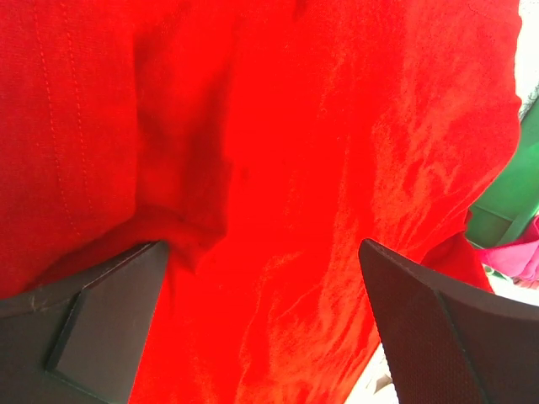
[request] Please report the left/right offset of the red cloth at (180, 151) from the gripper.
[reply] left: 3.2 cm
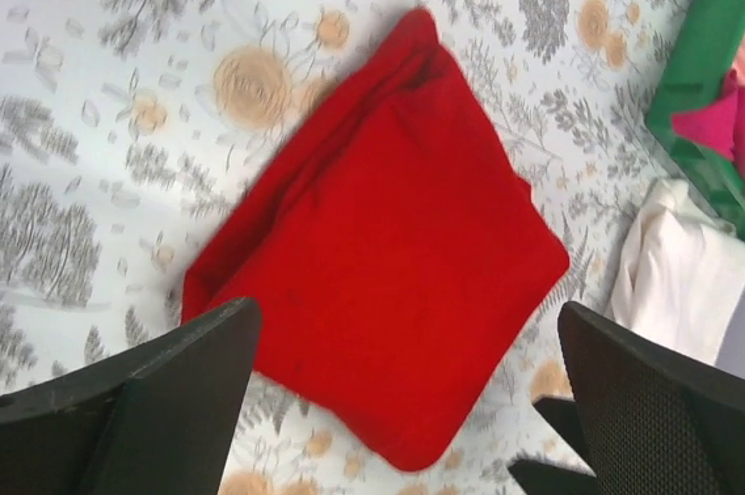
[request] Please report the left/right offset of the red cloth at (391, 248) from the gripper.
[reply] left: 0.9 cm
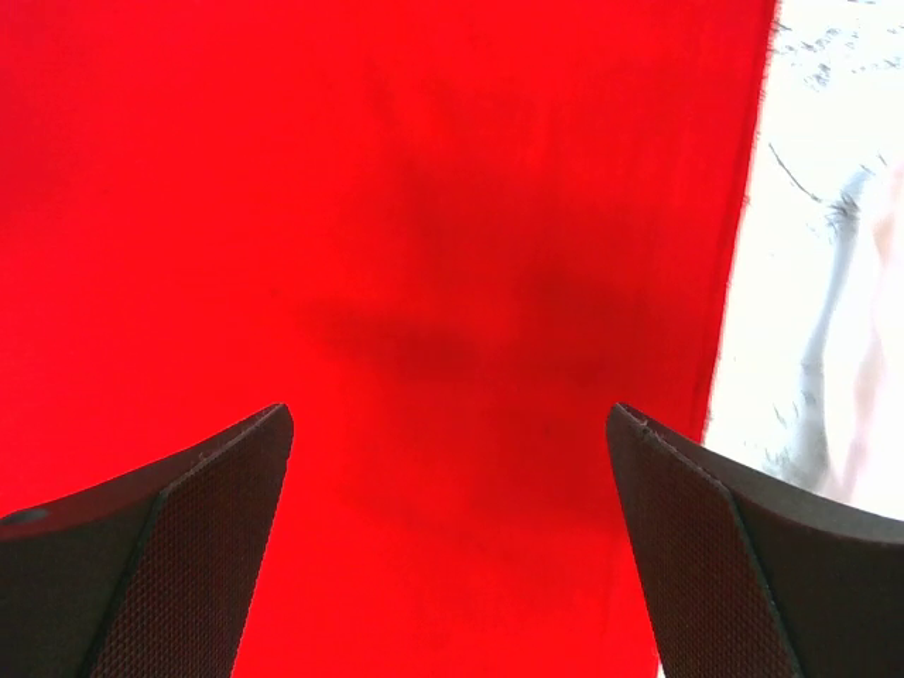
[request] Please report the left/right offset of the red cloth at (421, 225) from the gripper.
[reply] left: 1.1 cm
